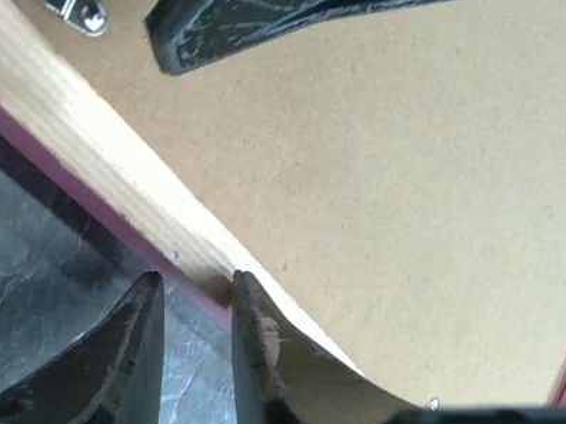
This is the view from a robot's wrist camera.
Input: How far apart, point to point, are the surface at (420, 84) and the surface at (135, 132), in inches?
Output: 4
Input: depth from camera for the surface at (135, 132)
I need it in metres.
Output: 0.14
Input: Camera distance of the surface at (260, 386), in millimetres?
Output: 82
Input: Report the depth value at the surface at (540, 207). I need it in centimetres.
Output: 29
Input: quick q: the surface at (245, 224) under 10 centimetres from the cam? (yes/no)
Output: no
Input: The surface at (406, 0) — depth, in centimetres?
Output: 11
